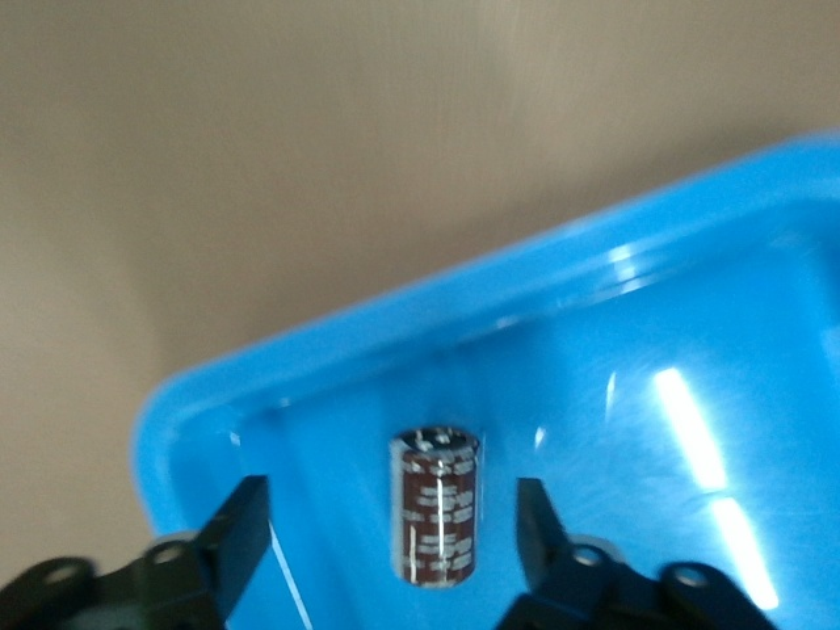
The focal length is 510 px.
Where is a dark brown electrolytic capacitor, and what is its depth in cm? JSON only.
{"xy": [436, 503], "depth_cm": 16.1}
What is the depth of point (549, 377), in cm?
17.5
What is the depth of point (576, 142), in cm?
16.6
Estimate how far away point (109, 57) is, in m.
0.195
